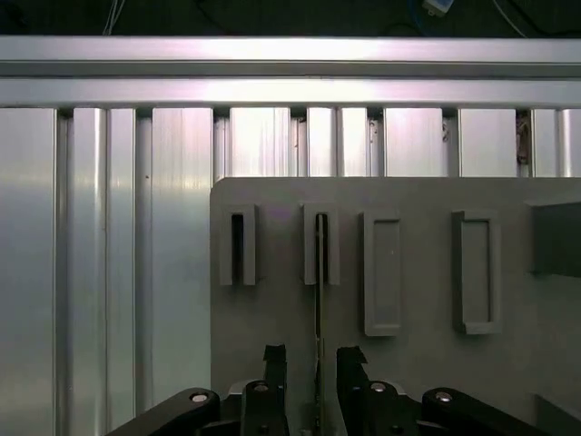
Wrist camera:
Prompt: What's the distance to point 525,147 from the camera position? Report lengths in centimeters.
Response: 19.2

Prompt: Does point 90,107 appear deeper in the image than point 388,19? Yes or no?
Response: no

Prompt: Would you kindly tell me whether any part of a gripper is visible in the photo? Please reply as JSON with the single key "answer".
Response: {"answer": "yes"}

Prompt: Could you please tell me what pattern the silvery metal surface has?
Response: It has a pattern of parallel grooves and ridges.

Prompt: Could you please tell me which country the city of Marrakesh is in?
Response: Morocco

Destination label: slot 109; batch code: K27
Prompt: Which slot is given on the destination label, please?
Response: The destination label gives slot 109.

Prompt: Estimate depth: the grey holder plate at 273,318. Report lengths in centimeters.
Response: 17.4

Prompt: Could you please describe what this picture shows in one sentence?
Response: A black gripper is positioned around a thin upright strip at a grey plate with raised rectangular holders, which rests on a grooved metal surface.

